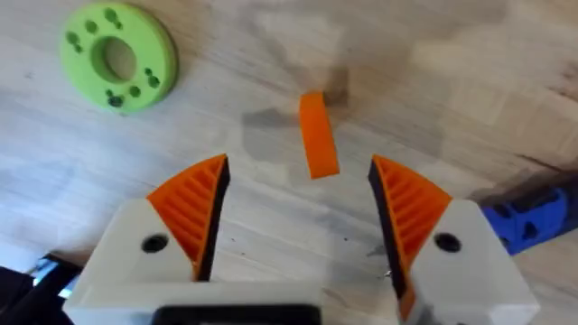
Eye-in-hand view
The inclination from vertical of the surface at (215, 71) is 90 deg.
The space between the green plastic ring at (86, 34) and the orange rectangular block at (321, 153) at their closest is 10.5 cm.
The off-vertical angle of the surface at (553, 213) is 67 deg.
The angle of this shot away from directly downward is 24 deg.
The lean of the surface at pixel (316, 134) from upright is 26 deg.
